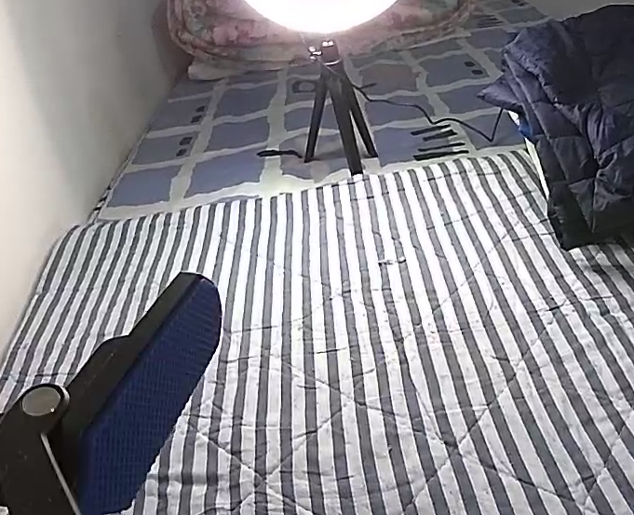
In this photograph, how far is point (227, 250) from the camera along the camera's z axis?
0.707m

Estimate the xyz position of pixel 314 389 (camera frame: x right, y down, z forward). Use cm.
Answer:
(-0.6, 11.6, 49.2)

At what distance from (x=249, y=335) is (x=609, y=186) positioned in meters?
0.375

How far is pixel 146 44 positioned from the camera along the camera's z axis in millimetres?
1202

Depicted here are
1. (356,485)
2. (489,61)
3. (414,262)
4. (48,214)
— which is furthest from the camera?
(489,61)

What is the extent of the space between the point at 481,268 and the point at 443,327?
0.302 ft

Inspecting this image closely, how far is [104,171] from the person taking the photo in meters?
0.994

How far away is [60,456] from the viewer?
8.3 centimetres

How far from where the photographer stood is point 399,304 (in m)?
0.562

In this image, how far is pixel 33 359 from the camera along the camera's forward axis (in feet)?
1.981

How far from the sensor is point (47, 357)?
602mm

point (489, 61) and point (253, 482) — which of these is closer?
point (253, 482)

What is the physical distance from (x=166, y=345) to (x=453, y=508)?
0.325 meters

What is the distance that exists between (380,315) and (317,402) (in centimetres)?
12.0

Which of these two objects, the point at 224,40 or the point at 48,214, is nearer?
the point at 48,214

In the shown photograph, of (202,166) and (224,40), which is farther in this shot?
(224,40)

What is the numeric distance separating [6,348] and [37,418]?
66.7cm

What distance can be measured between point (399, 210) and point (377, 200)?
0.134 feet

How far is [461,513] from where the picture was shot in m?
0.363

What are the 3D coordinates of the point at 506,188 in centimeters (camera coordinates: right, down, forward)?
(23.4, -8.3, 67.2)

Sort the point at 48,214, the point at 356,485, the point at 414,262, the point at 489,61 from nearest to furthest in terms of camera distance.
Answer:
the point at 356,485 → the point at 414,262 → the point at 48,214 → the point at 489,61

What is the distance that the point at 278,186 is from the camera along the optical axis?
0.826 m

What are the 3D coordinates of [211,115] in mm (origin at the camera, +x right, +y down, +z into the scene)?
(-223, -282, 1136)
